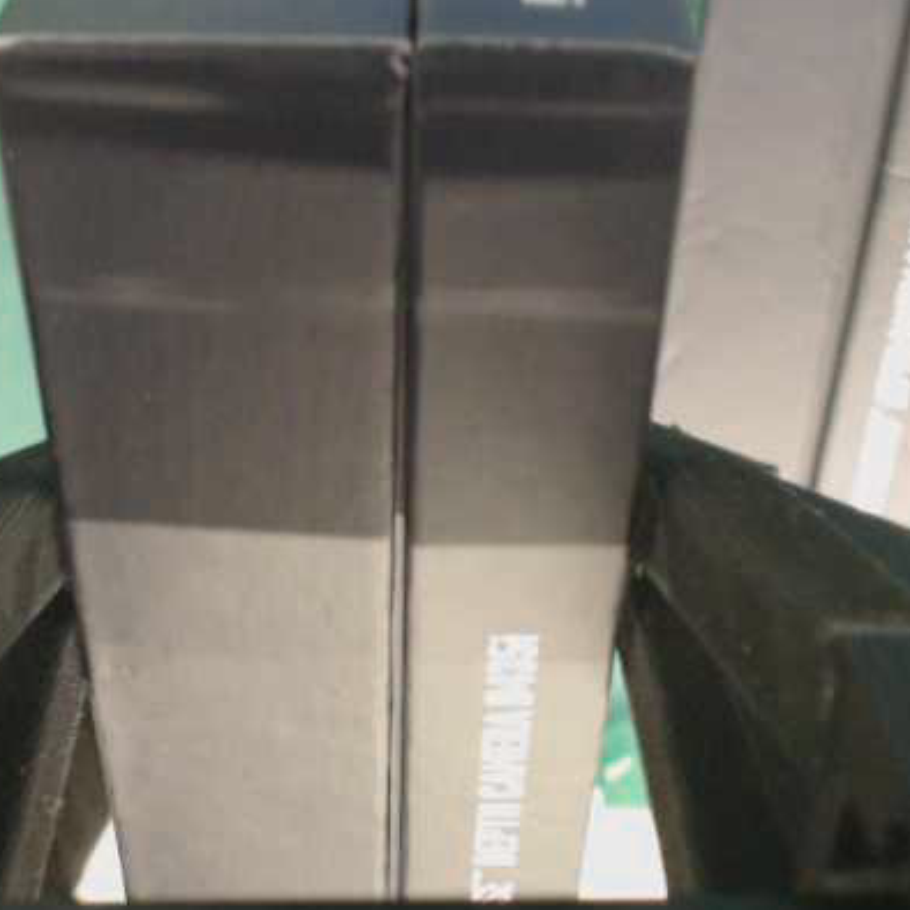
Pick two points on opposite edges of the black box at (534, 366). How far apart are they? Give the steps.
Actual size ~ 1.9 cm
Edge pixels: (411, 364), (651, 369)
Size in the image = sqrt((651 - 411)**2 + (369 - 364)**2) = 240 px
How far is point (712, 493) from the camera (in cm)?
12.3
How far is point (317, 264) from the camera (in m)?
0.111
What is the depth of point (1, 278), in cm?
37.8
